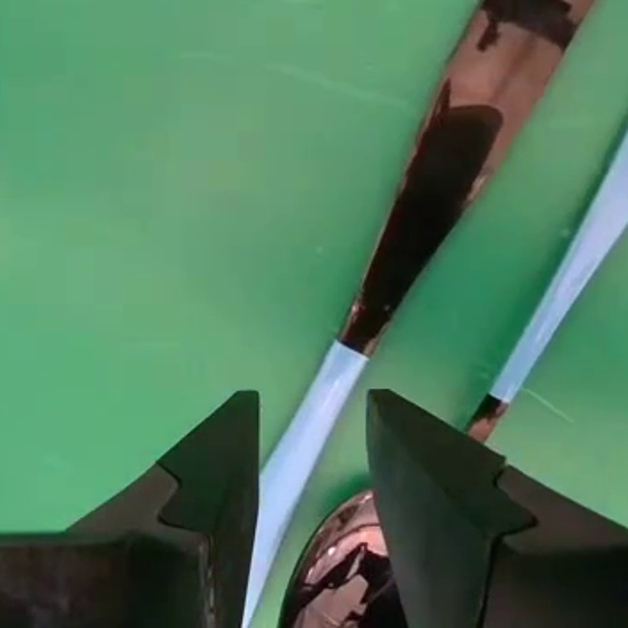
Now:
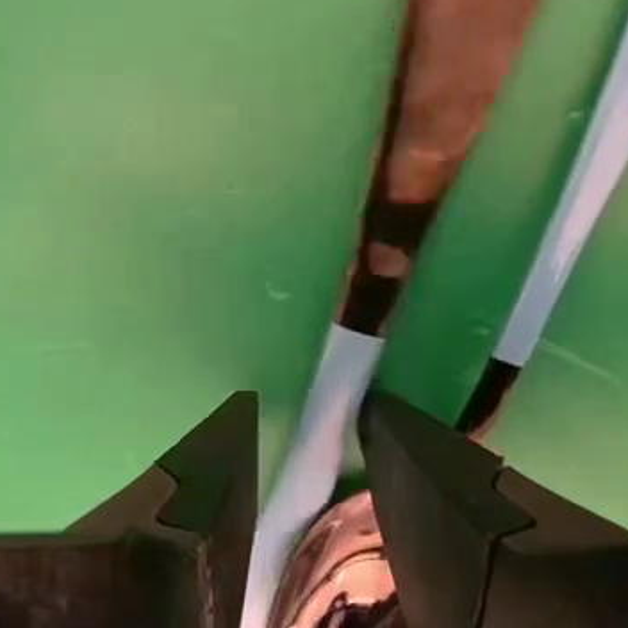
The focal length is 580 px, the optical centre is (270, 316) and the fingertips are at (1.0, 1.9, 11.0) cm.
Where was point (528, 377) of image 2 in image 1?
[512, 411]
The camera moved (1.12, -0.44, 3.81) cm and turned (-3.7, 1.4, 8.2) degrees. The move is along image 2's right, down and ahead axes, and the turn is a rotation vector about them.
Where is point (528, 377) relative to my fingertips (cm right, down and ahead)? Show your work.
Same point in image 1: (512, 411)
Lens distortion: small
Without the rotation = (512, 411) rotated by (3.7, -1.4, -8.2) degrees = (502, 338)
Disparity in y = 338 - 377 = -39 px
Pixels from centre = 338 - 316 = 22 px
Depth = (focal length * move down - pixels from centre * move ahead) / disparity = (580 * (-0.44) - 22 * 3.81) / (-39) = (-255.2 - 83.82) / (-39) = -339.02 / (-39) = 8.7 cm
Right of the camera = (x - centre x) * depth / focal length = (528 - 270) * 8.7 / 580 = 3.9 cm
Down from the camera = (y - centre y) * depth / focal length = (377 - 316) * 8.7 / 580 = 0.9 cm
From the fingertips = (right, down, depth) - fingertips = (3.9, 0.9, 8.7) - (1.0, 1.9, 11.0) = (2.9, -1.0, -2.3) cm
Is that point where the fingertips would close? maybe
